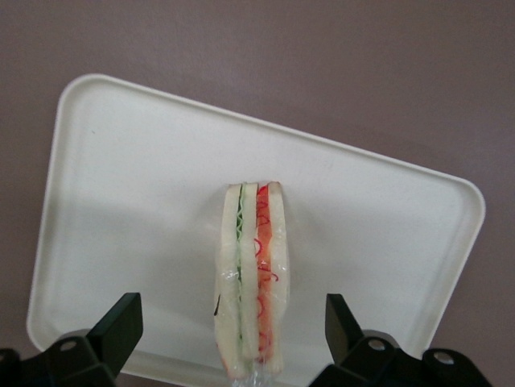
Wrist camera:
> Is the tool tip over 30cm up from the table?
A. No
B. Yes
A
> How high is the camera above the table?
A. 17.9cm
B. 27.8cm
B
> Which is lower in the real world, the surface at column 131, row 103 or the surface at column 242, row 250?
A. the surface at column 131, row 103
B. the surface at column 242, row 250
A
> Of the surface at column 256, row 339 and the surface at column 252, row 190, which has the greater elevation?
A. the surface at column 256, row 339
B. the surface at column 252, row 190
A
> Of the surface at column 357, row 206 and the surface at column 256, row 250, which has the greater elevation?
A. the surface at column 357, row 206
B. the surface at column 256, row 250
B
